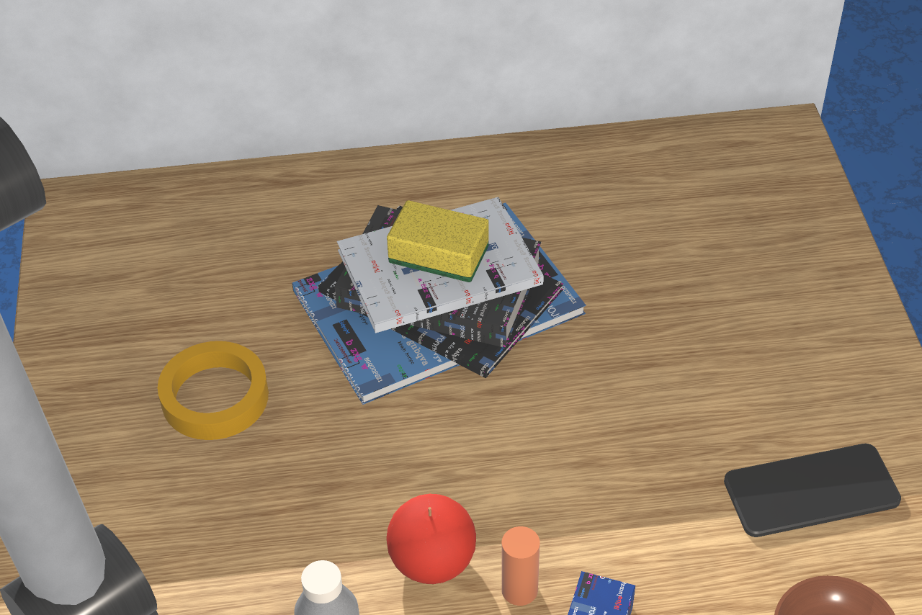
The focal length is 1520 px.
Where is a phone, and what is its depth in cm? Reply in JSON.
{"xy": [811, 490], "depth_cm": 137.5}
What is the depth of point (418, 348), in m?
1.490
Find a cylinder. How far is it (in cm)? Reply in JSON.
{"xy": [520, 565], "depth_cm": 126.3}
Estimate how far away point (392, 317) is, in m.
1.447
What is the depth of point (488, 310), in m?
1.468
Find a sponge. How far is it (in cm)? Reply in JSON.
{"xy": [438, 240], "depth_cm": 146.3}
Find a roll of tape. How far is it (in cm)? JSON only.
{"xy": [219, 420], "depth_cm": 142.0}
